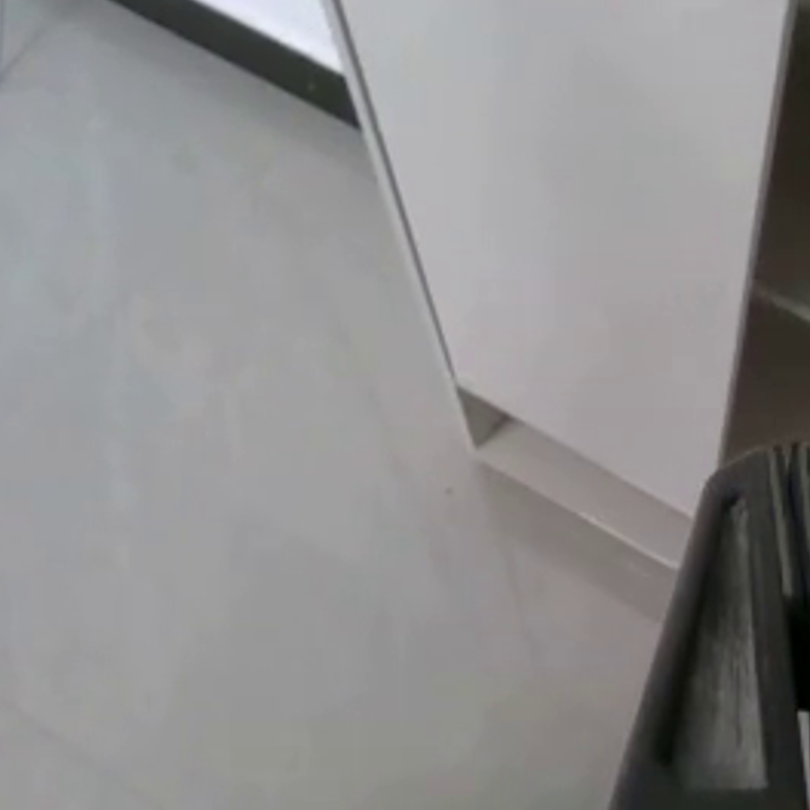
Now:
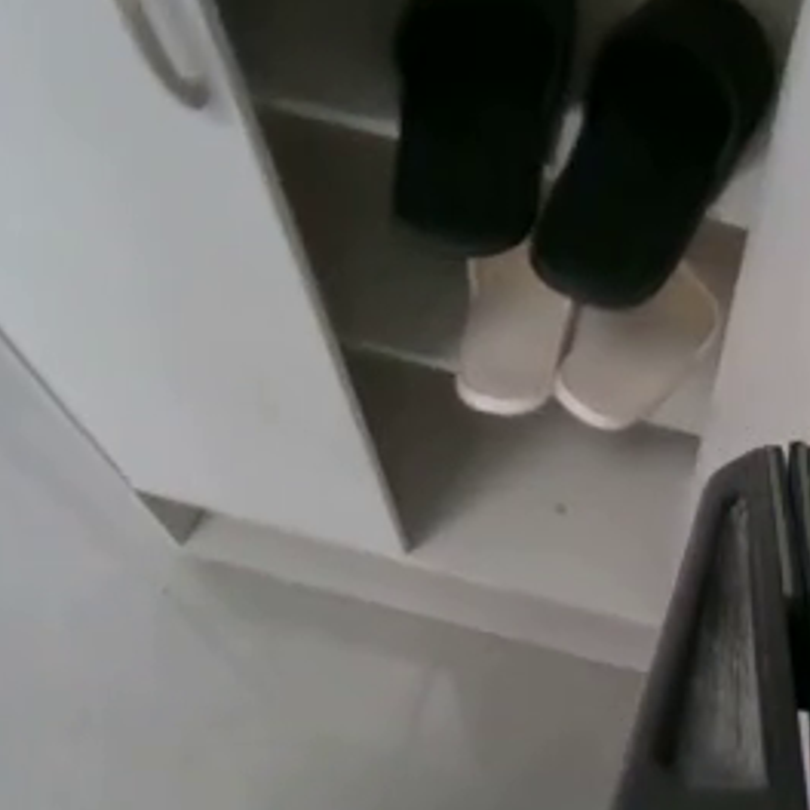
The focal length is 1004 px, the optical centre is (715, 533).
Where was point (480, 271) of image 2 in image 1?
out of view
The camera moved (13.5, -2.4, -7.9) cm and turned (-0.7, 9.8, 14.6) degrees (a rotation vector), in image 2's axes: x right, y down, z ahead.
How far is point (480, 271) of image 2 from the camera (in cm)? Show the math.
Match in image 1: out of view, so can't triangulate
Depth: about 79.2 cm
